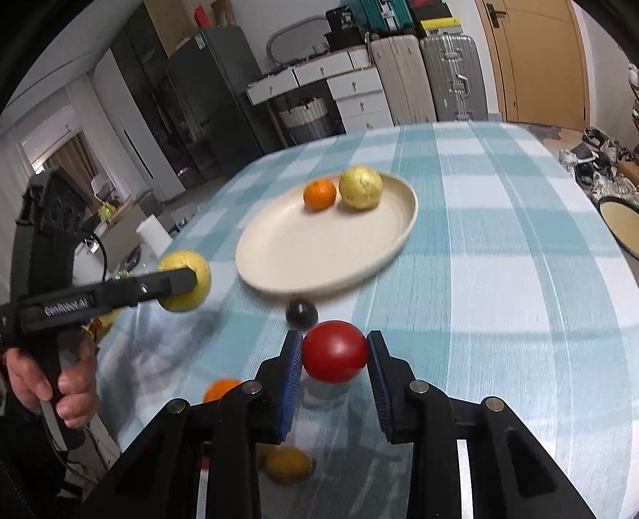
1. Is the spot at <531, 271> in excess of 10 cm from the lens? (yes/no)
yes
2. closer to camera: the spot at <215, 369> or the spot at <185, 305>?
spot at <185, 305>
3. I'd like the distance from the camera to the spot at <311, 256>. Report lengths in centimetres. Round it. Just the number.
25
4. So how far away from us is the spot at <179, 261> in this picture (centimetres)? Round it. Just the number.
17
